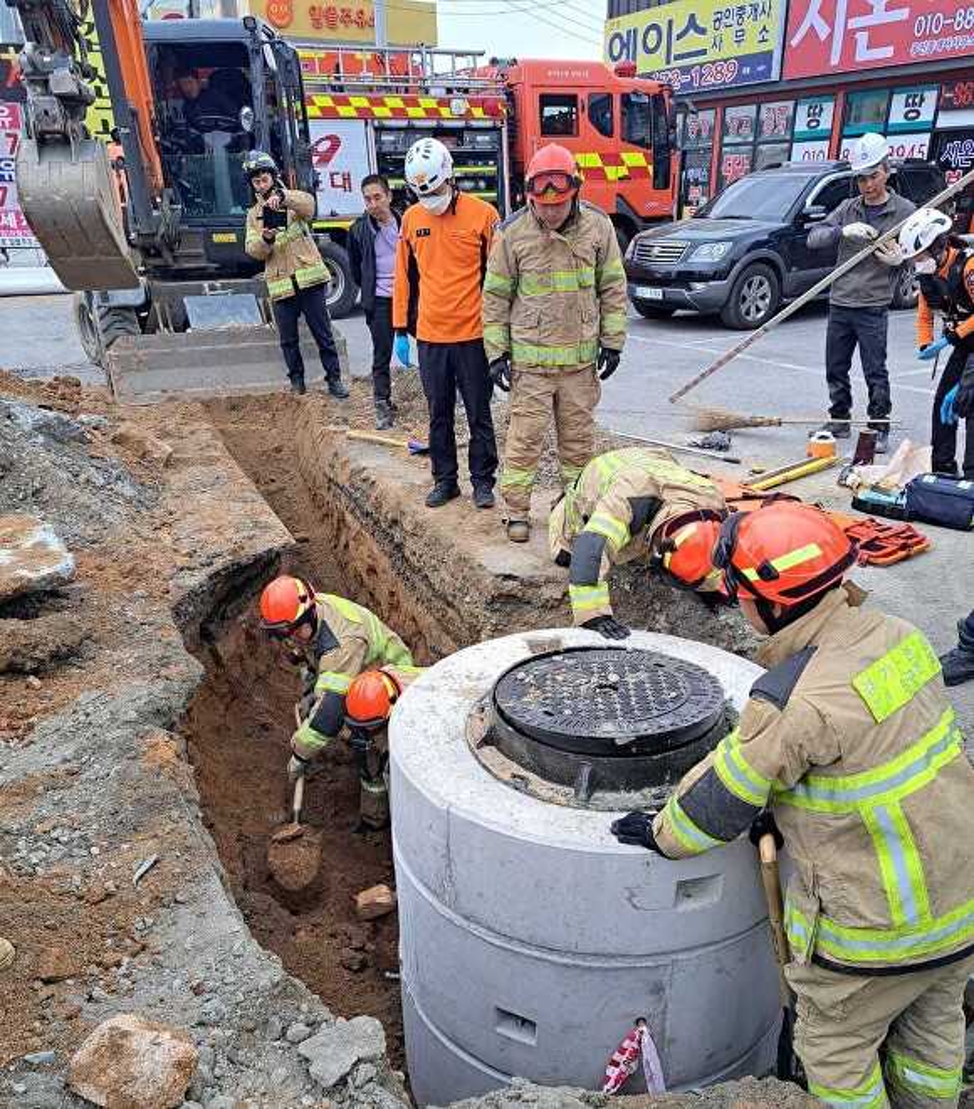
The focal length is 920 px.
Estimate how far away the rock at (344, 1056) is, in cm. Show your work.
Opposite edges: (307, 1068), (381, 1025)
True span ≈ 22.3 cm
Span in pixels = √((381 - 307)² + (1068 - 1025)²) = 86 px
Distance from the camera = focal length × true span / span in pixels = 920 × 22.3 / 86 = 238.6 cm
